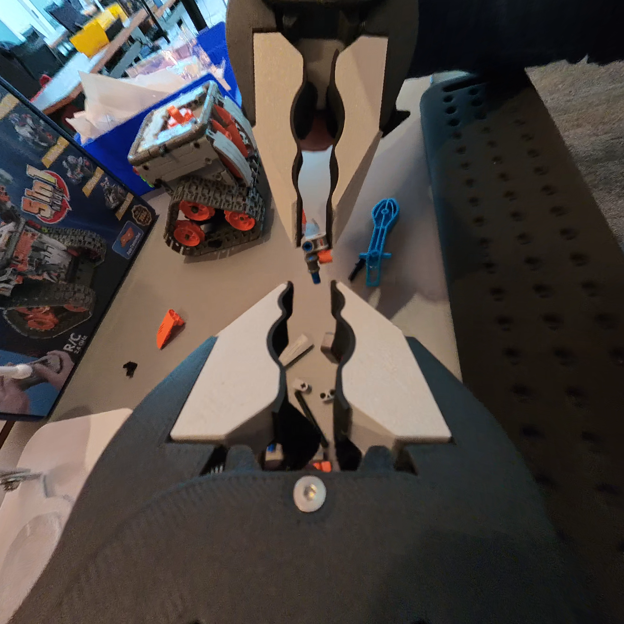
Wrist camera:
1. Could you estimate how far pixel column 435, row 369 is from the camera? Measure in inches. No need to be exact.
3
2. the grey table at pixel column 216, row 290 or pixel column 572, row 102 nearer to camera
grey table at pixel column 216, row 290
3. What is the distance between the camera and pixel column 297, row 308? Measure in inches. No need to be exact.
10
4. Looking at this photo, is pixel column 427, row 224 or pixel column 169, row 31 farther from where the picture was taken?
pixel column 169, row 31
5. Please tell me the depth of pixel column 351, row 328 as seen from the camera. Measure in inches. No need to be exact.
4
6. Estimate how far from the lens pixel column 82, row 223 is. Measure in inches. No need to be exact.
13
